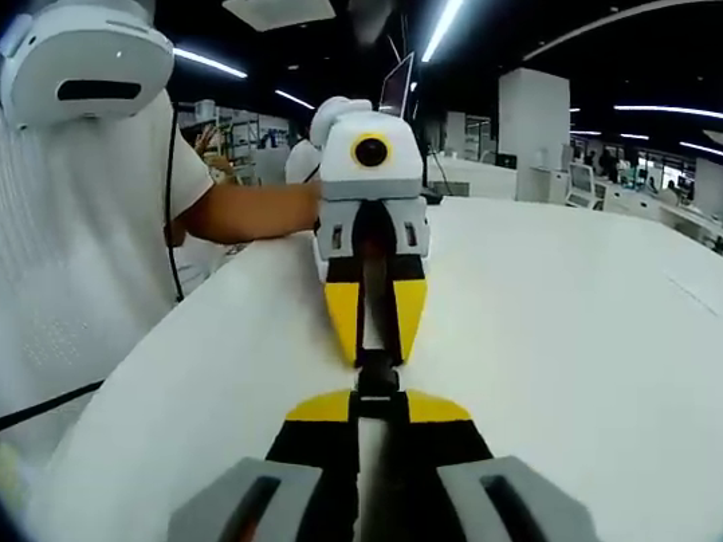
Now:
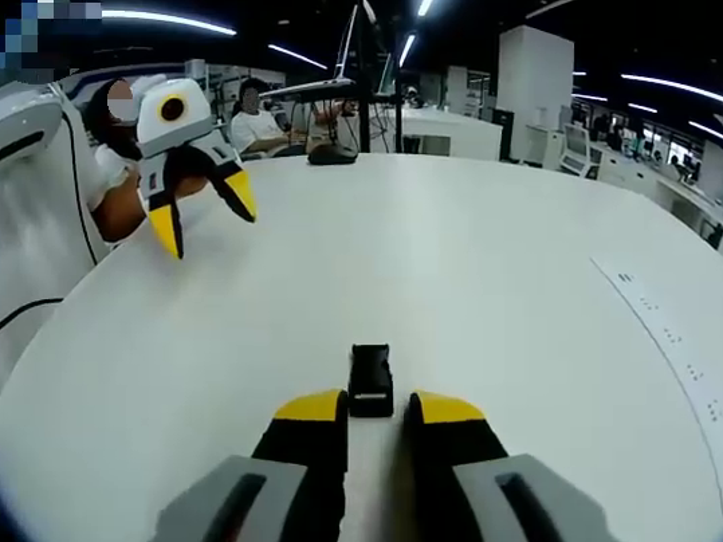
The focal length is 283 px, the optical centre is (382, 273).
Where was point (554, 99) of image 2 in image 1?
[554, 139]
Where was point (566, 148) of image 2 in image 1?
[571, 186]
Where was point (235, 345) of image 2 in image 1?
[511, 352]
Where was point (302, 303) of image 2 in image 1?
[533, 313]
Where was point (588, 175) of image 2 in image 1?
[594, 209]
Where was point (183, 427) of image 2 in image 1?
[528, 437]
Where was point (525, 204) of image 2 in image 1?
[598, 237]
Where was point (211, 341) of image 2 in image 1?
[482, 354]
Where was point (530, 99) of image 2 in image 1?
[531, 141]
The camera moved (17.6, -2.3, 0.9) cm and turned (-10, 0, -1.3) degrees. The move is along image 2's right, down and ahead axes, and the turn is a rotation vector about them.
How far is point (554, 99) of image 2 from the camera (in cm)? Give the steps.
Match in image 1: (554, 139)
Lens distortion: too large to triangulate
Depth ≈ 322.4 cm
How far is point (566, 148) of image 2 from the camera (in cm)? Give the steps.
Match in image 1: (571, 186)
Lens distortion: too large to triangulate
Depth ≈ 247.7 cm
